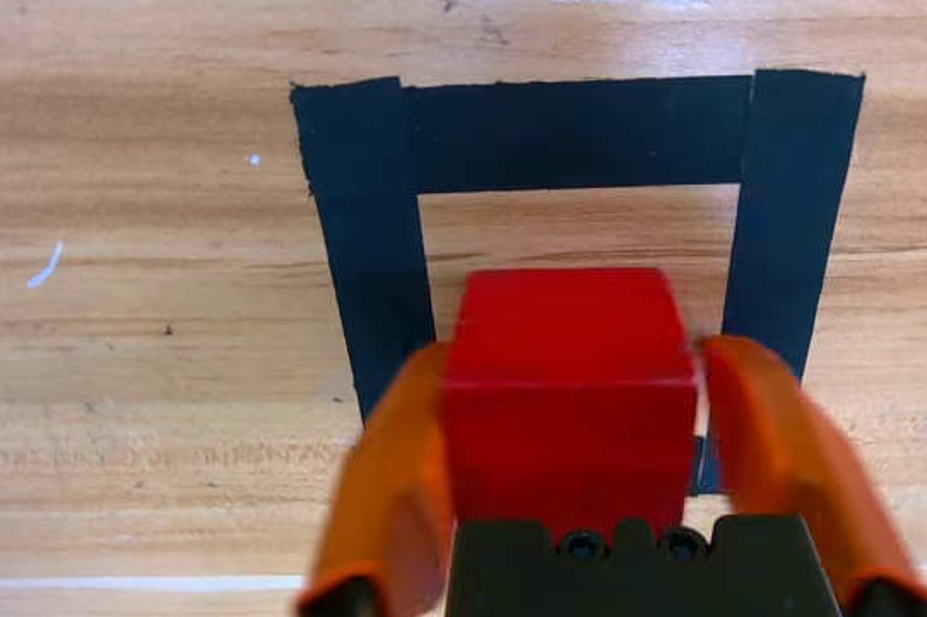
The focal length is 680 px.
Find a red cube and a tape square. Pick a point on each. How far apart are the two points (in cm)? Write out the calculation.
Red cube: pixel (570, 371), depth ≈ 10.4 cm
Tape square: pixel (584, 134), depth ≈ 12.4 cm
Offset across the image ≈ 4.3 cm
Depth offset = 12.4 - 10.4 = 2.0 cm
Total distance = √(offset across the image² + depth offset²) = √(4.3² + 2.0²) = 4.7 cm
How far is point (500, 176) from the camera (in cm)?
12.8
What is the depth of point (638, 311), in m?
0.119
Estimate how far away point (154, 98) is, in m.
0.121
